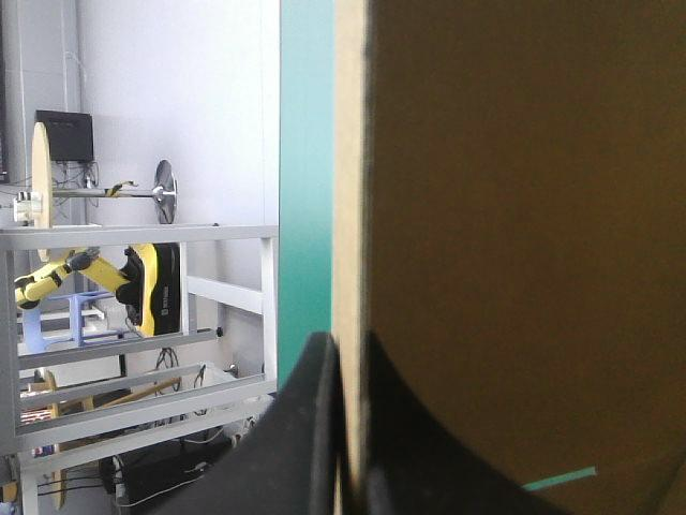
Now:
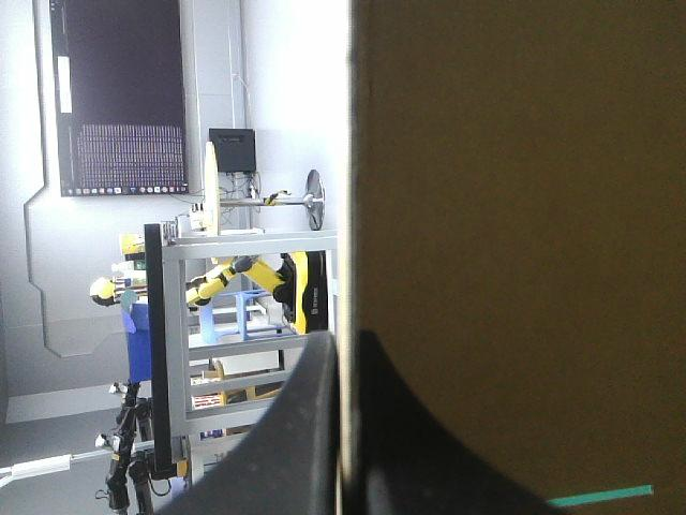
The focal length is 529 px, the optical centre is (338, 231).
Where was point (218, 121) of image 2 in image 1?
[46, 103]
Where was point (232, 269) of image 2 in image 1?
[67, 267]
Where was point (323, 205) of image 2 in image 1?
[175, 199]
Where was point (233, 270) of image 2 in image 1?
[68, 268]
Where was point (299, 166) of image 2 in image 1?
[147, 156]
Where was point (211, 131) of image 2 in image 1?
[39, 113]
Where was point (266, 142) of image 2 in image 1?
[106, 128]
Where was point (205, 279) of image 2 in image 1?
[32, 279]
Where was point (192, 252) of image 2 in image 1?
[22, 242]
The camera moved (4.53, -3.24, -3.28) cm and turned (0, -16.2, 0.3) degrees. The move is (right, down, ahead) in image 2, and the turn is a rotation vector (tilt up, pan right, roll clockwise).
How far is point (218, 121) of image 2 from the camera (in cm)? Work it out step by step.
Match in image 1: (46, 103)
Lens distortion: small
Without the rotation = (46, 103) rotated by (0, 16.2, -0.3) degrees = (218, 117)
Parallax in y = 117 - 121 = -4 px, too small to triangulate
Depth by eye ≈ 579.7 cm
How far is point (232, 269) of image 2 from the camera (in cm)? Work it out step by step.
Match in image 1: (67, 267)
Lens distortion: small
Without the rotation = (67, 267) rotated by (0, 16.2, -0.3) degrees = (236, 265)
Parallax in x = 236 - 232 = 4 px, too small to triangulate
Depth by eye ≈ 354.5 cm
